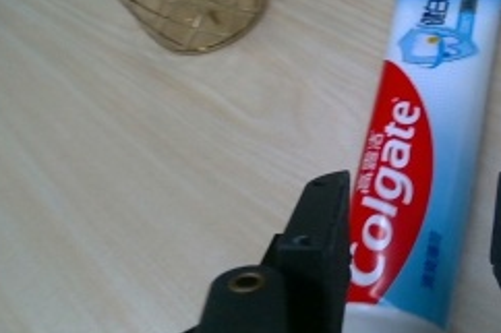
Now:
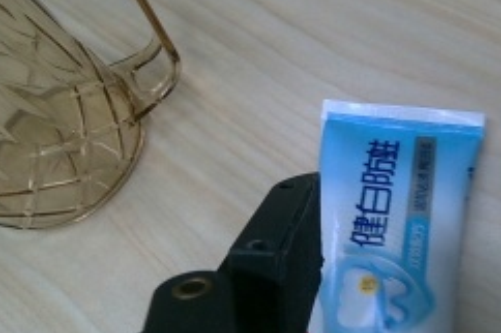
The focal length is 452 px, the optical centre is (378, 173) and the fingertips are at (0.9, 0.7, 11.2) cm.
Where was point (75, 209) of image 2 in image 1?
[217, 40]
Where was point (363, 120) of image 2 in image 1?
out of view
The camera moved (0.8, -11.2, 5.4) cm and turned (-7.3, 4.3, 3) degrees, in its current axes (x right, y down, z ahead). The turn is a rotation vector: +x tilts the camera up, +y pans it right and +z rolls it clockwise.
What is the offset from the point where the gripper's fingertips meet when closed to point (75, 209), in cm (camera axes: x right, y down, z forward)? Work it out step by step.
In image 1: (217, 40)
Lens distortion: small
With the camera's turn undone = (217, 40) rotated by (7.3, -4.3, -3) degrees = (160, -20)
Parallax in y = -20 - 209 = -229 px
Pixels from centre = -20 - 173 = -193 px
Depth = (focal length * move down - pixels from centre * move ahead) / parallax = (452 * (-11.2) - (-193) * 5.4) / (-229) = (-5062.4 - (-1042.2)) / (-229) = -4020.2 / (-229) = 17.6 cm
Right of the camera = (x - centre x) * depth / focal length = (75 - 378) * 17.6 / 452 = -11.8 cm
Down from the camera = (y - centre y) * depth / focal length = (209 - 173) * 17.6 / 452 = 1.4 cm
From the fingertips = (right, down, depth) - fingertips = (-11.8, 1.4, 17.6) - (0.9, 0.7, 11.2) = (-12.7, 0.7, 6.4) cm
Between the fingers? no
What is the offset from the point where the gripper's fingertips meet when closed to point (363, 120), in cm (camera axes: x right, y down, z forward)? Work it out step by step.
In image 1: out of view, so can't triangulate
Estimated depth ≈ 16.2 cm
Right of the camera = (x - centre x) * depth / focal length = (363 - 378) * 16.2 / 452 = -0.5 cm
Down from the camera = (y - centre y) * depth / focal length = (120 - 173) * 16.2 / 452 = -1.9 cm
From the fingertips = (right, down, depth) - fingertips = (-0.5, -1.9, 16.2) - (0.9, 0.7, 11.2) = (-1.4, -2.6, 5.0) cm
Between the fingers? no
